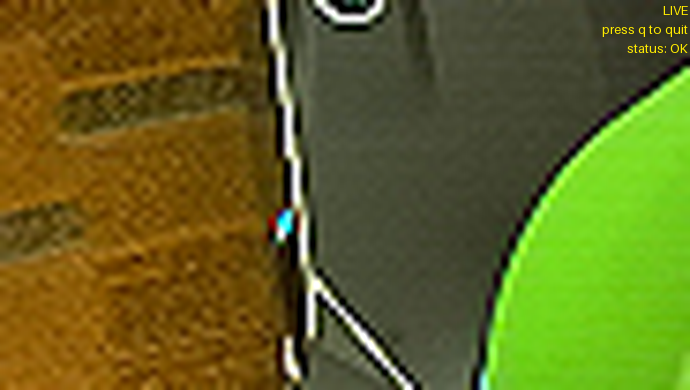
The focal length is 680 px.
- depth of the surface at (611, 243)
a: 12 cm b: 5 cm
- a: 12 cm
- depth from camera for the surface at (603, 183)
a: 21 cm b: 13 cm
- b: 13 cm
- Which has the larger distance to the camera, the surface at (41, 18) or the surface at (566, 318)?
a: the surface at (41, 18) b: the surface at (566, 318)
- a: the surface at (41, 18)
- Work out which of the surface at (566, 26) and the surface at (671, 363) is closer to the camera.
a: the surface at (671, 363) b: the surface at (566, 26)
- a: the surface at (671, 363)
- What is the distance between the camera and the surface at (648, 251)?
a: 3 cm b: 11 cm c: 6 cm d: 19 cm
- b: 11 cm
